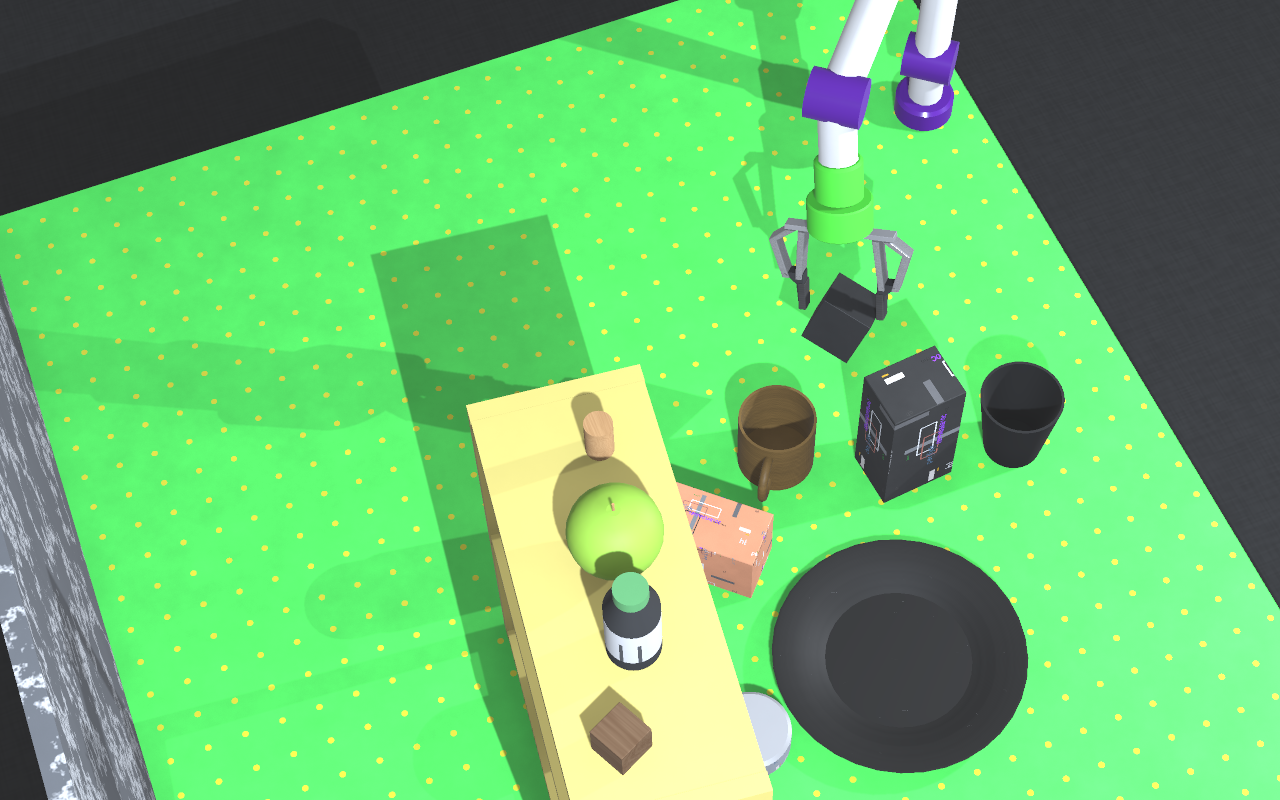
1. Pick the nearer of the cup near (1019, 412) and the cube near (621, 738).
the cube
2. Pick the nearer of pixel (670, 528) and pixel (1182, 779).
pixel (670, 528)
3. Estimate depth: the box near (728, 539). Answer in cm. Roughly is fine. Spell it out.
two hundred thirty-six centimetres
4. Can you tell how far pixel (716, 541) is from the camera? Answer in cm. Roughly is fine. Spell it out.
two hundred thirty-six centimetres
